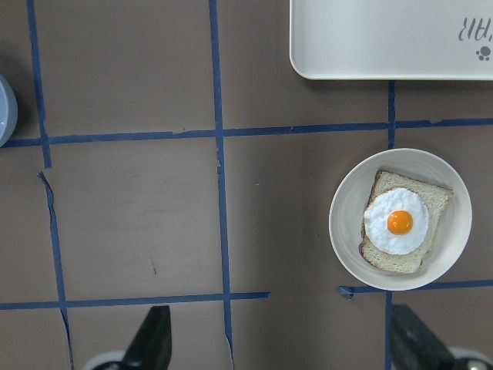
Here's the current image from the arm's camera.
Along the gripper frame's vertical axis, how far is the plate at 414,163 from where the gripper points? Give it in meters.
0.053 up

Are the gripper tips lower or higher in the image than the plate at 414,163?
lower

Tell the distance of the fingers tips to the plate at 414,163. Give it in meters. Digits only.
0.406

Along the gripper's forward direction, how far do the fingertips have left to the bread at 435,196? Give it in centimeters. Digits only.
33.5

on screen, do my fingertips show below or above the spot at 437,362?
above

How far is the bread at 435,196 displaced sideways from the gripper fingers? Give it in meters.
0.247 right

